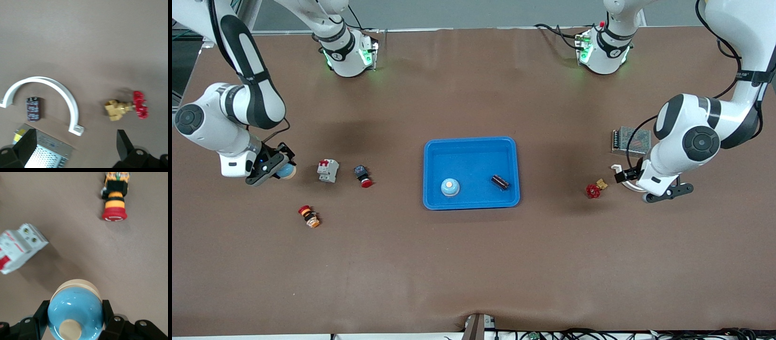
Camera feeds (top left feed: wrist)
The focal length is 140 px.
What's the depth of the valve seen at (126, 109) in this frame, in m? 0.251
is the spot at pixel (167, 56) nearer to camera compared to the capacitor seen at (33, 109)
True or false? true
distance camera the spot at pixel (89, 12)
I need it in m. 0.242
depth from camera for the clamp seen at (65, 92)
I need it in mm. 265
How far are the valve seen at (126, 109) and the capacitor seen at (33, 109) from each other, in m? 0.185
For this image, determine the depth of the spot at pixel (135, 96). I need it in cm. 23.6
